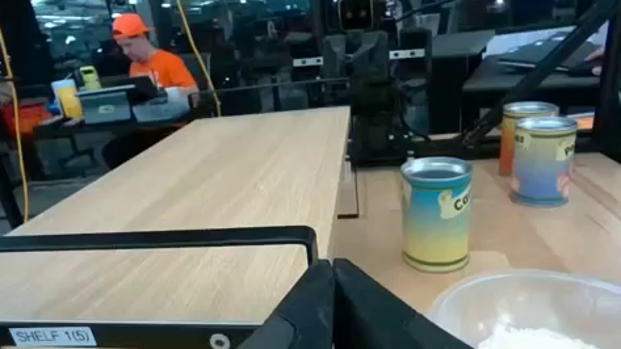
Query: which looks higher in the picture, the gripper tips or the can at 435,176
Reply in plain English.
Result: The can at 435,176 is higher in the picture.
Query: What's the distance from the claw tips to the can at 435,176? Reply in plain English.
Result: Something like 31.9 cm.
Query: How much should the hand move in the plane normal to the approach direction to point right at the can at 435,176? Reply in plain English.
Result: The gripper should go 12.6 cm to the right and 5.9 cm down.
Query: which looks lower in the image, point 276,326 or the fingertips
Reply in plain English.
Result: In the image, point 276,326 appears lower than the fingertips.
